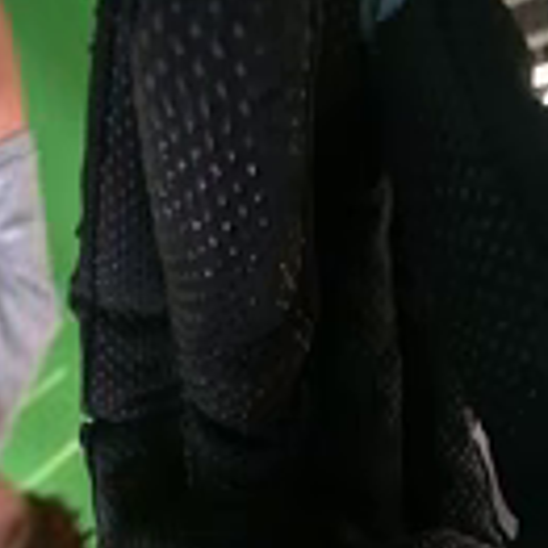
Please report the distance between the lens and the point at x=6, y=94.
68.3 centimeters.

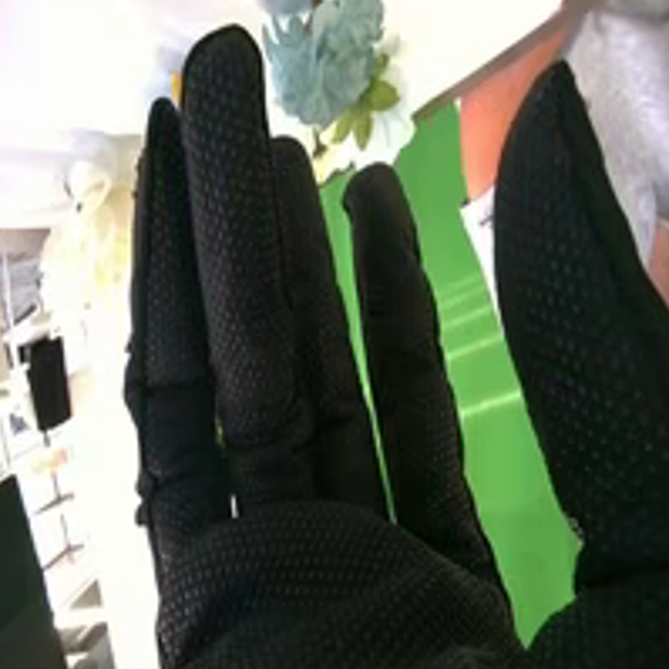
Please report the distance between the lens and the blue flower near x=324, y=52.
13.1 centimeters.

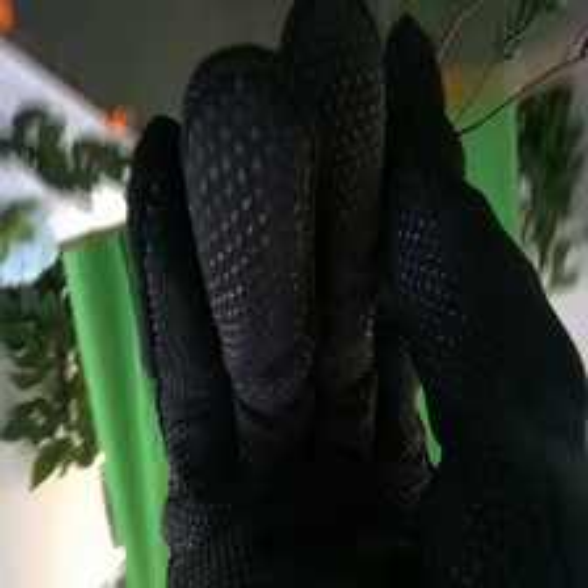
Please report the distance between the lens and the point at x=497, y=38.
27.4 centimeters.

